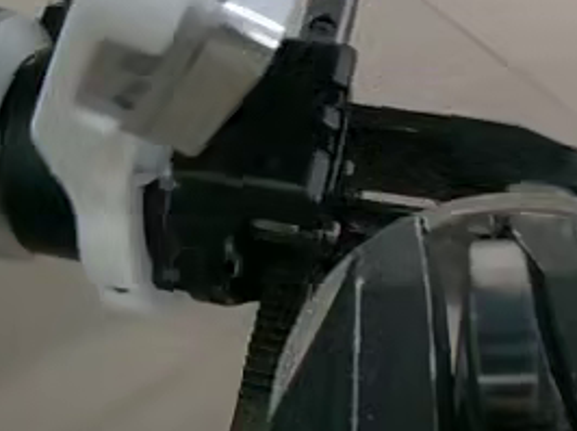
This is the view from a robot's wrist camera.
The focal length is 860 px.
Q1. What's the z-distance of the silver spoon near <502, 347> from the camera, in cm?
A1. That's 6.5 cm.

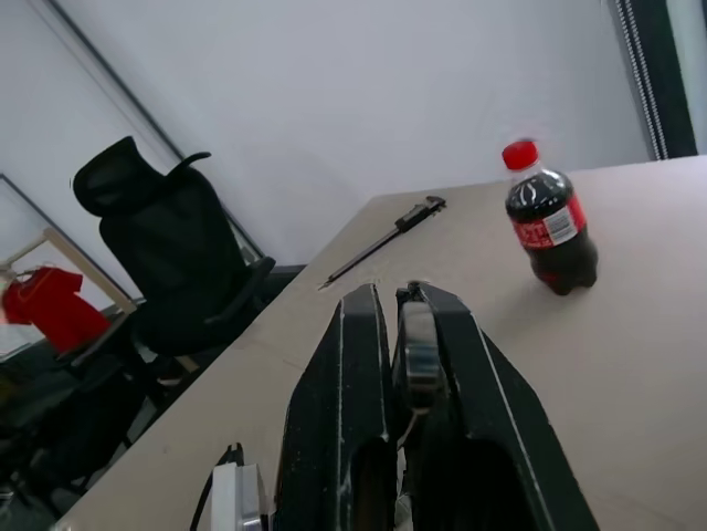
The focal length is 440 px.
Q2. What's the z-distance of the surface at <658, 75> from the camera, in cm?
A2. That's 60.7 cm.

